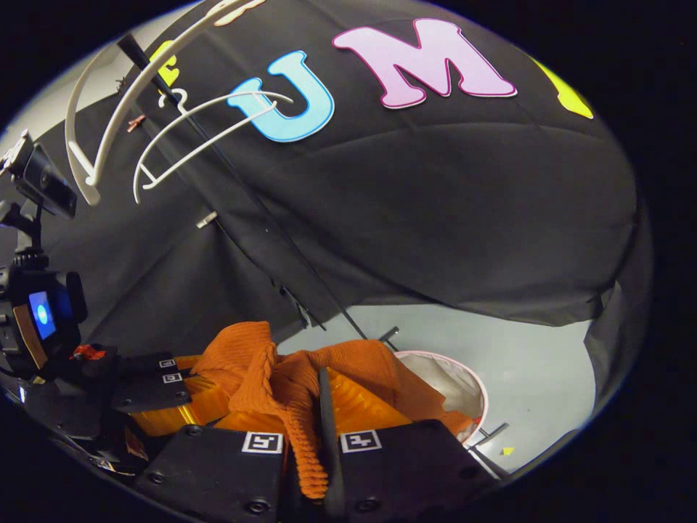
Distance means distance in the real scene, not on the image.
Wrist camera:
pixel (443, 365) distance from pixel (338, 125) = 79 centimetres.
nearest to cam (pixel (422, 303)|pixel (373, 102)) = Pixel (373, 102).
pixel (443, 365) distance from lens = 54 centimetres.
pixel (481, 231) or pixel (431, 316) farther away = Pixel (431, 316).
pixel (338, 125) range from camera = 53 centimetres.
